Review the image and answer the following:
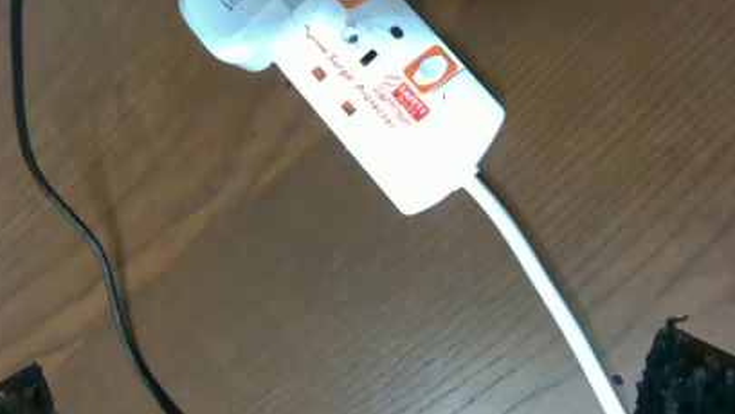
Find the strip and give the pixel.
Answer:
[377,74]

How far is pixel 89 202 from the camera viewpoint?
0.33m

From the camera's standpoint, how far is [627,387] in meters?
0.28

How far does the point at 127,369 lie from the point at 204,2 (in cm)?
21.2

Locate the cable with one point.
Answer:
[81, 229]

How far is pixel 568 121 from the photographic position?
0.913ft

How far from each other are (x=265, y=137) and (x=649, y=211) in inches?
7.45

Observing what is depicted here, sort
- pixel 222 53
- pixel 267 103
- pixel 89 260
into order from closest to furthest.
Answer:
pixel 222 53, pixel 267 103, pixel 89 260

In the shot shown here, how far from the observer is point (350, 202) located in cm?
30.1

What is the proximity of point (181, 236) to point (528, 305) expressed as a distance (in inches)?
7.33

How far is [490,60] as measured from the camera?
11.19 inches

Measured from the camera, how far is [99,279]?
332 mm

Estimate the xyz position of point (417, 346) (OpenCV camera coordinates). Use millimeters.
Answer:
(24, 69, 296)

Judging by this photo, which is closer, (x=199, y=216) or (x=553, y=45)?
(x=553, y=45)

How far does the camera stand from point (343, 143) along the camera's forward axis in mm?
274

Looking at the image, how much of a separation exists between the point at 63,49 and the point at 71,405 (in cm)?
21.3

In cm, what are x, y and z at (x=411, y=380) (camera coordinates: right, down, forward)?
(2.2, 8.7, 29.7)

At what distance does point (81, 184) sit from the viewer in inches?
13.13

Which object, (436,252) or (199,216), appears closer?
(436,252)
